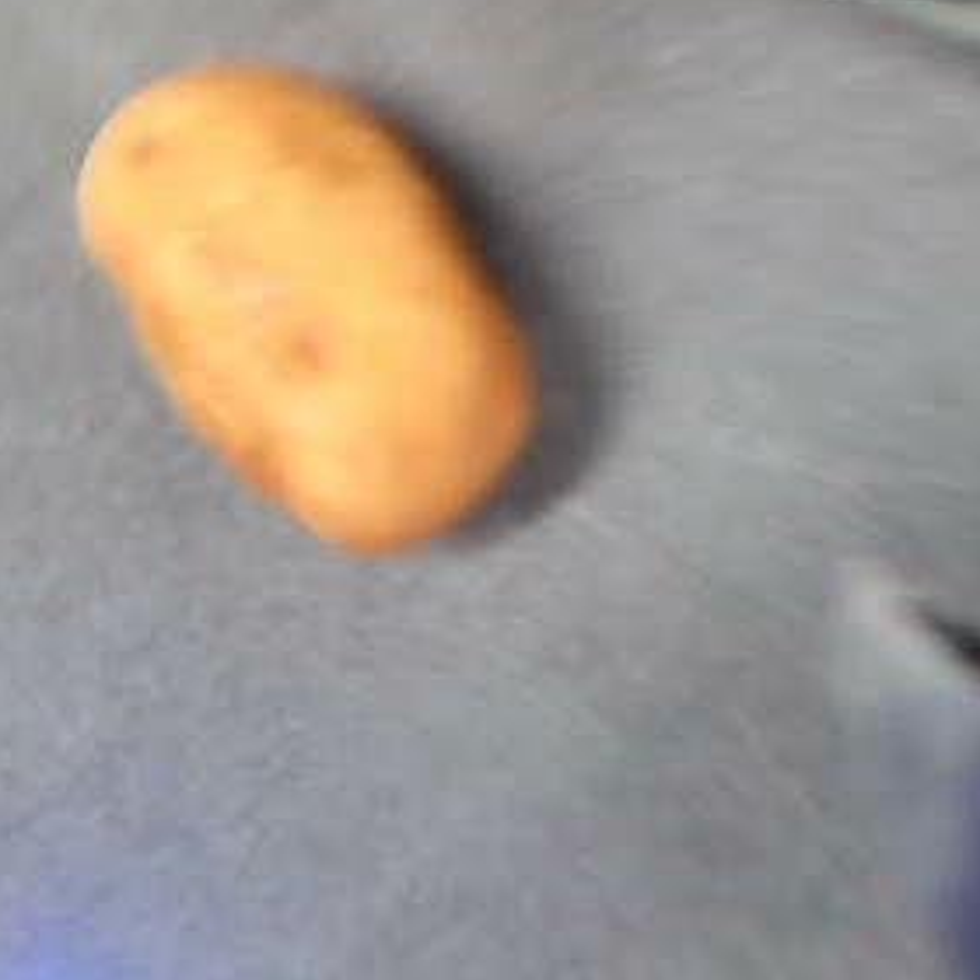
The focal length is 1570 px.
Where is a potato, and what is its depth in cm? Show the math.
Position in the image: (316, 313)
Edge pixels: (180, 72), (436, 530)
Size in the image = sqrt((436 - 180)^2 + (530 - 72)^2) = 525 px
Physical size: about 9.4 cm
Distance = focal length * physical size / size in the image = 1570 * 9.4 / 525 = 28.1 cm
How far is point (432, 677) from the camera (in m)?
0.287
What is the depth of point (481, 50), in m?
0.312
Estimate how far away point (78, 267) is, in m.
0.308
